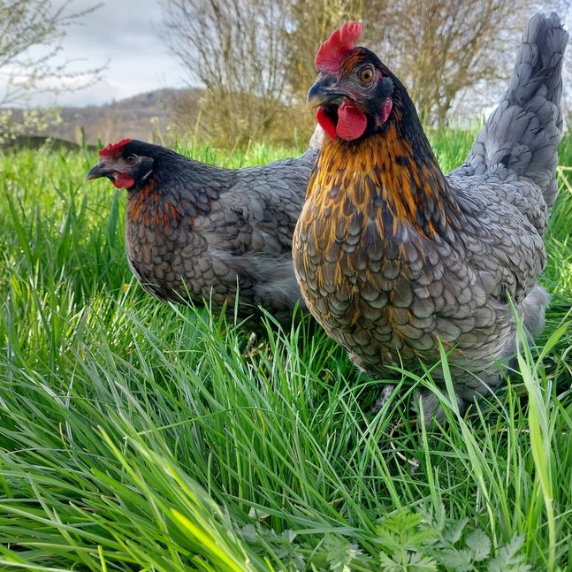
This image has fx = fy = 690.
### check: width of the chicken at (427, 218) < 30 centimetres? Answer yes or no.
yes

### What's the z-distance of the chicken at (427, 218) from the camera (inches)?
24.2 inches

